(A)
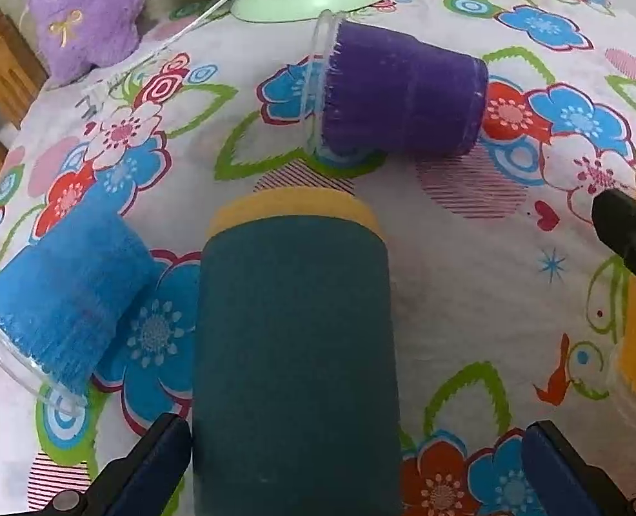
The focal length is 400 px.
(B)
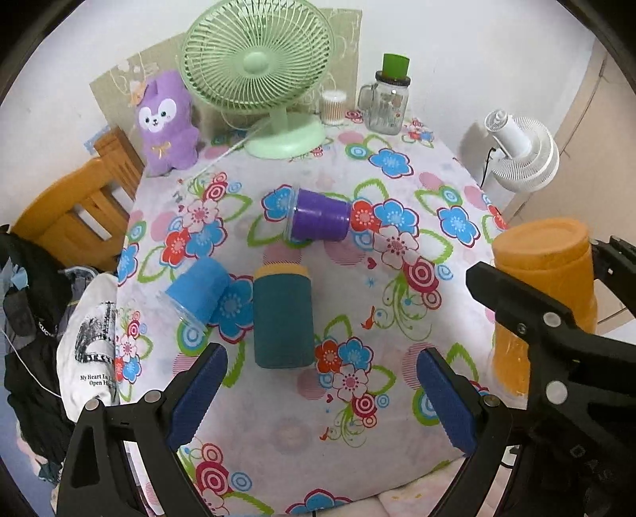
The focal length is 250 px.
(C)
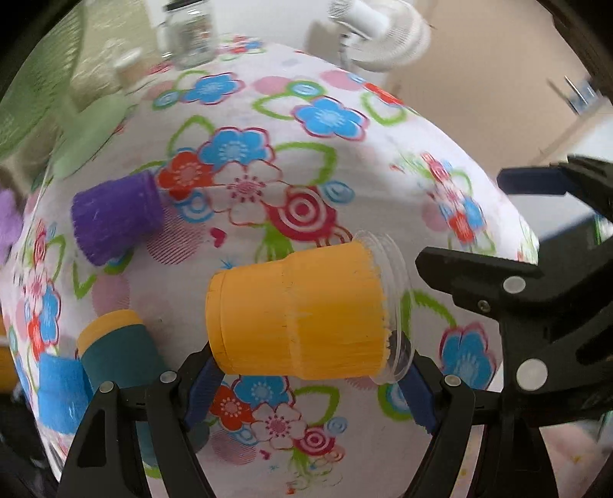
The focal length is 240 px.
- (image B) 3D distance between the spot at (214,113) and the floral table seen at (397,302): 552 mm
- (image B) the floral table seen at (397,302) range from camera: 306 mm
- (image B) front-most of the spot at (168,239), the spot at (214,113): the spot at (168,239)
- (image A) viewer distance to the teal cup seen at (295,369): 102 mm
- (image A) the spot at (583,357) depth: 134 mm
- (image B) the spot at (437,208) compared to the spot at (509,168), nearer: the spot at (437,208)
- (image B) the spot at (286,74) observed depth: 248 mm
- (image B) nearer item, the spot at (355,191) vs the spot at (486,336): the spot at (486,336)
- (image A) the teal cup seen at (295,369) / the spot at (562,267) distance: 132 mm
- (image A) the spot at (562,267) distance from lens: 156 mm
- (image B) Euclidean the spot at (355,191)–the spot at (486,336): 307 mm
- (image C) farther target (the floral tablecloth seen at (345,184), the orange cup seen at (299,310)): the floral tablecloth
